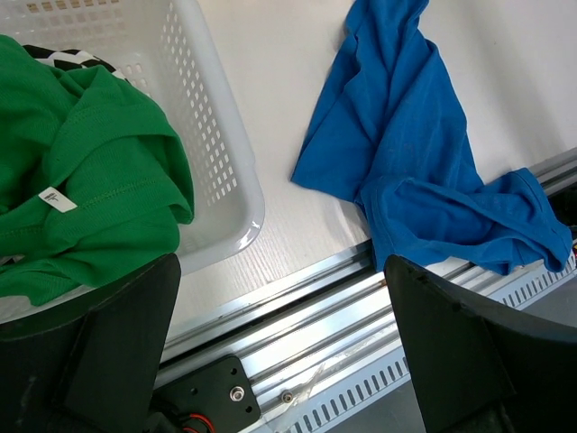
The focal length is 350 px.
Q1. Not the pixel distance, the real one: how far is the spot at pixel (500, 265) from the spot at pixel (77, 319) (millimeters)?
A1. Around 483 mm, point to point.

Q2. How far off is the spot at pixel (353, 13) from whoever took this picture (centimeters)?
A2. I'd estimate 44.1 cm.

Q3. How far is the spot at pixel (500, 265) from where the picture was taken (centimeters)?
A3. 44.3 cm.

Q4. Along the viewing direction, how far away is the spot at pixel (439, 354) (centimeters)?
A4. Roughly 10.0 cm.

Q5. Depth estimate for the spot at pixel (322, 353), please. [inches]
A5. That's 14.9 in.

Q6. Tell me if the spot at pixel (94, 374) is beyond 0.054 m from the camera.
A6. yes

